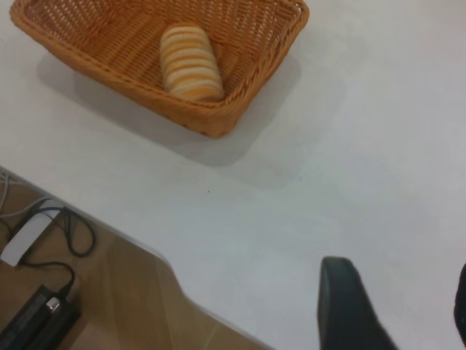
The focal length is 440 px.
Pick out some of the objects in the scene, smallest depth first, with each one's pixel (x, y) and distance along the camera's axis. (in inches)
1. bread loaf: [189, 68]; 18.9 in
2. brown wicker basket: [114, 43]; 22.7 in
3. black power adapter: [44, 320]; 47.4 in
4. white power strip: [12, 254]; 53.7 in

